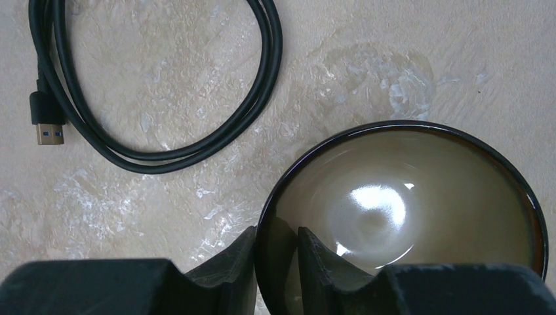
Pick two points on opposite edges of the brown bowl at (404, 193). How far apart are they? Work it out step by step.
Physical size ≈ 12.3 cm
Opposite edges: (257, 229), (531, 190)
Size in pixels = √((531 - 257)² + (229 - 190)²) = 277 px
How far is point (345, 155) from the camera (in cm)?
14.6
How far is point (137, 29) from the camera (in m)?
0.17
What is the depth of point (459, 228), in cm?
14.7
